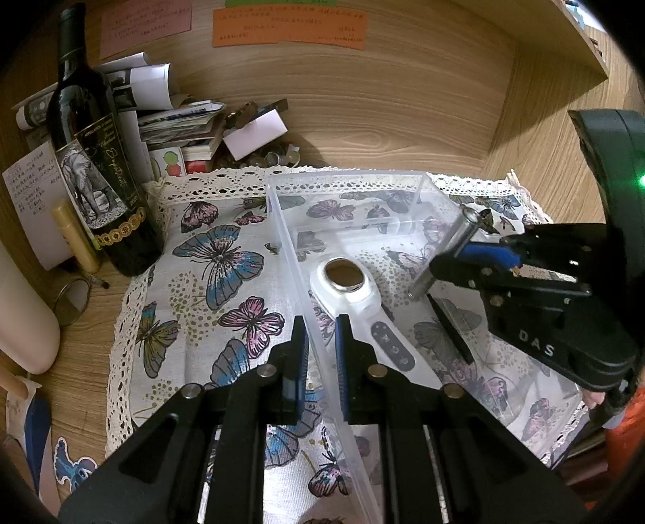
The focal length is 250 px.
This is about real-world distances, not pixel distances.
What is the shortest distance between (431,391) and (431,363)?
0.385 ft

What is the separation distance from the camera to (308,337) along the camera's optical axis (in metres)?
0.108

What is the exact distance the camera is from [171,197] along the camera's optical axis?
9.27 inches

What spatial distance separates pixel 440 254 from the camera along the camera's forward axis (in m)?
0.155

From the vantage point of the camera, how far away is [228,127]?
24.9 centimetres

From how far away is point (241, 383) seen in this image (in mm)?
70

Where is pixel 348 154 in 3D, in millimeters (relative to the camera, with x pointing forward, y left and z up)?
(378, -42, 173)

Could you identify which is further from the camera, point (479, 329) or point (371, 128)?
point (371, 128)

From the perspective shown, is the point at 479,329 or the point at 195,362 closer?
the point at 195,362

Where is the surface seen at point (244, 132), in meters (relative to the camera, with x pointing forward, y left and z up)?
(0.250, 0.090, 0.148)

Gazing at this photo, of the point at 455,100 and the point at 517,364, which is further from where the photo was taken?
the point at 455,100

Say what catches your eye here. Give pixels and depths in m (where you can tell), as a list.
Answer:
- round metal ring (351,286)
- silver metal cylinder (448,250): 0.150 m
- dark wine bottle (95,153)
- clear plastic box (363,179)
- thin black stick (452,327): 0.190 m
- butterfly-print cloth (210,258): 0.221 m

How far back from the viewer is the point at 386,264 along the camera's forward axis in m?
0.239

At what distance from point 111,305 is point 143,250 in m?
0.069

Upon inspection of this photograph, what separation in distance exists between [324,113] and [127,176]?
27.7 centimetres

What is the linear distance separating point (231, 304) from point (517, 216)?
47.2 cm

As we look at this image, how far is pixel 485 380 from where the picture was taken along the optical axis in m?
0.158

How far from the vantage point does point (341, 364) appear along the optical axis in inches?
3.36
